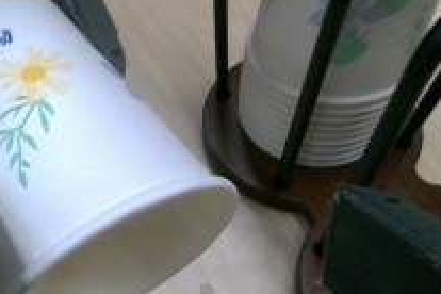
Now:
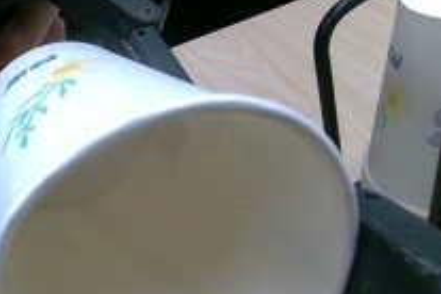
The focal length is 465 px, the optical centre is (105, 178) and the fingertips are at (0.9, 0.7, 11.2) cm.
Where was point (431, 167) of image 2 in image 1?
[309, 47]
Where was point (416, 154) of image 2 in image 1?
[297, 33]
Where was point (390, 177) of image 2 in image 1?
[271, 57]
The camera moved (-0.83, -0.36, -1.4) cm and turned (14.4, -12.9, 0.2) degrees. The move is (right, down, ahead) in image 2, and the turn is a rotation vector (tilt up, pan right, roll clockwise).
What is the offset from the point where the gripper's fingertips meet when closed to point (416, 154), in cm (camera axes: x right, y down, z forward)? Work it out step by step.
Same point in image 1: (297, 33)
Lens distortion: small, but the parallax is too slight for a reliable depth
Depth ~ 17.7 cm
Right of the camera ~ 12.0 cm
Down from the camera ~ -0.9 cm
Offset = (right, down, depth) - fingertips = (12.0, -0.9, 17.7) - (0.9, 0.7, 11.2) = (11.1, -1.6, 6.5) cm
Between the fingers? no
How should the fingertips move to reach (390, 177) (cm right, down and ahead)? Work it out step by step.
Same point in image 1: (271, 57)
Lens distortion: small
With the camera's turn undone = (271, 57) rotated by (-14.4, 12.9, -0.2) degrees = (393, 169)
Parallax in y = 169 - 177 = -8 px, too small to triangulate
Depth ~ 19.3 cm
Right of the camera ~ 12.0 cm
Down from the camera ~ 0.0 cm
Offset = (right, down, depth) - fingertips = (12.0, 0.0, 19.3) - (0.9, 0.7, 11.2) = (11.1, -0.7, 8.1) cm
Between the fingers? no
